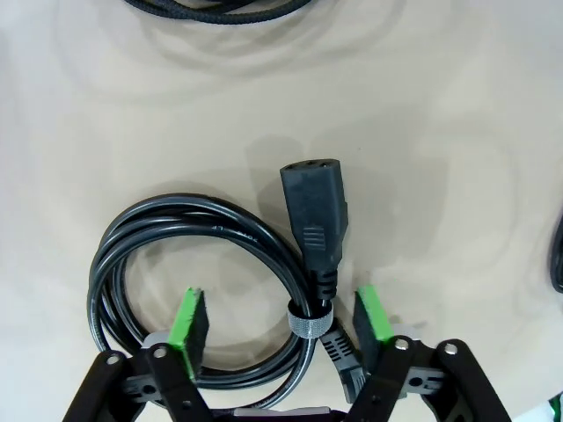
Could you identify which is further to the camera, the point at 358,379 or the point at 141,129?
the point at 358,379

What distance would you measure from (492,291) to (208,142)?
0.610 feet

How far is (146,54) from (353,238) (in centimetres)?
12.8

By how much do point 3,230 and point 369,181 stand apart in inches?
8.51

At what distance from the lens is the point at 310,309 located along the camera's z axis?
0.138m

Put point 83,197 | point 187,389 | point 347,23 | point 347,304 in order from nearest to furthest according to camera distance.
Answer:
point 187,389 → point 347,23 → point 83,197 → point 347,304

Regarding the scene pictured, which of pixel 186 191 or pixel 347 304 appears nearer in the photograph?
pixel 186 191

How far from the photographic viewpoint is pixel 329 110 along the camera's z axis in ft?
0.427

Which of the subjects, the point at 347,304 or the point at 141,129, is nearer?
the point at 141,129

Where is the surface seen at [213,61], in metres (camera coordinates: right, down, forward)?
(-0.028, -0.065, 0.122)

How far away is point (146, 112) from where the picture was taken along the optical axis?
0.420ft

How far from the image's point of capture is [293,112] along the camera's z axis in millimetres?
130

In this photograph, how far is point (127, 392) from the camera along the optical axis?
88mm

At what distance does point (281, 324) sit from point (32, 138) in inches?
6.69

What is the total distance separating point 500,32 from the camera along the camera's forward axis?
0.114 m

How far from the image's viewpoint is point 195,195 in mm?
131

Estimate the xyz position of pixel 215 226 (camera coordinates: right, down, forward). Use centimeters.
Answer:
(-2.7, 0.4, 13.0)

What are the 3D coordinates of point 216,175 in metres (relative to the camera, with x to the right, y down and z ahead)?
(-0.028, -0.018, 0.139)

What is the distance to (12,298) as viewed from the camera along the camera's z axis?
0.164 metres

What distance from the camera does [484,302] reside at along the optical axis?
0.170 m

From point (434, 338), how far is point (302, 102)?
161 mm

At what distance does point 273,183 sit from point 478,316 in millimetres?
158

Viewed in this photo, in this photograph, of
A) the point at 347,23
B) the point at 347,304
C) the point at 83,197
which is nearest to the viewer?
the point at 347,23
